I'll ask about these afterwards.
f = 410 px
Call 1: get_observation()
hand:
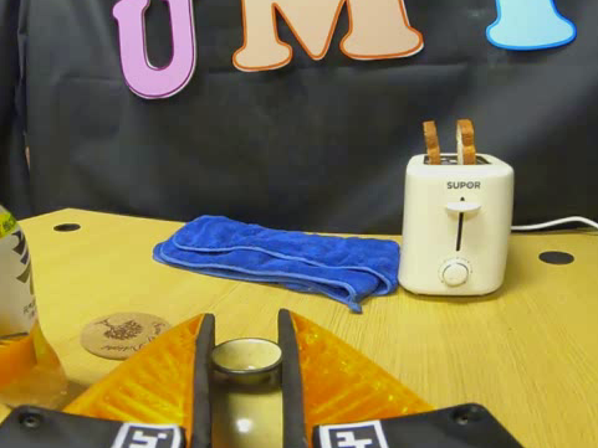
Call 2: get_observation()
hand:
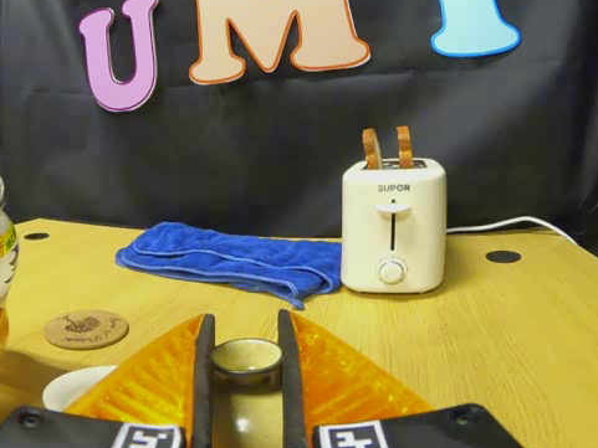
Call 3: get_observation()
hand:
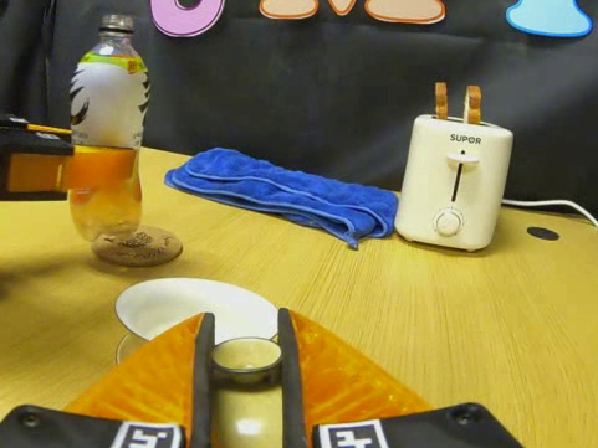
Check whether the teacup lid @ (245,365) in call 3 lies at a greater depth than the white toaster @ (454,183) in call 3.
no

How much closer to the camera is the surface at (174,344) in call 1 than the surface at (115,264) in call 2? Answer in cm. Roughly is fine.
47 centimeters

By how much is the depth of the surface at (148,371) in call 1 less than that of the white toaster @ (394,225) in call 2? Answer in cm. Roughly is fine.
34 centimeters

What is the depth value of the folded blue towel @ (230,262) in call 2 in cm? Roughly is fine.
55 centimeters

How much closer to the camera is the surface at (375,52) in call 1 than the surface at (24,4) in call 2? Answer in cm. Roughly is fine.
19 centimeters

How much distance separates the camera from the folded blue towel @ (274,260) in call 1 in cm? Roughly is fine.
53 centimeters

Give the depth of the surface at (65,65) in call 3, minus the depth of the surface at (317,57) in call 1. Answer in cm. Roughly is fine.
29 centimeters

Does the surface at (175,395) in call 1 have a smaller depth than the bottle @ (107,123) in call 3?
yes

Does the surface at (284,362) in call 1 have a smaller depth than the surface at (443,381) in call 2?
yes

